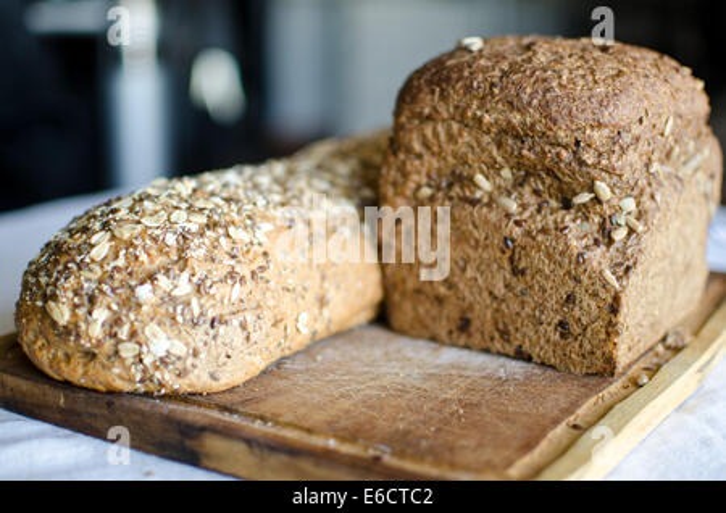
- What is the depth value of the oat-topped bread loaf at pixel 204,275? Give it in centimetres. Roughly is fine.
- Approximately 47 centimetres
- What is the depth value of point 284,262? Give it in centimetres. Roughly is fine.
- Approximately 50 centimetres
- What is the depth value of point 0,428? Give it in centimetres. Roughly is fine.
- Approximately 47 centimetres
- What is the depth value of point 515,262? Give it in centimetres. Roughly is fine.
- Approximately 52 centimetres
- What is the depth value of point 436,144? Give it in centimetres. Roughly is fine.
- Approximately 53 centimetres
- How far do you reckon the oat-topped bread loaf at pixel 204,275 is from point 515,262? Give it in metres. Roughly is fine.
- Approximately 0.15 metres
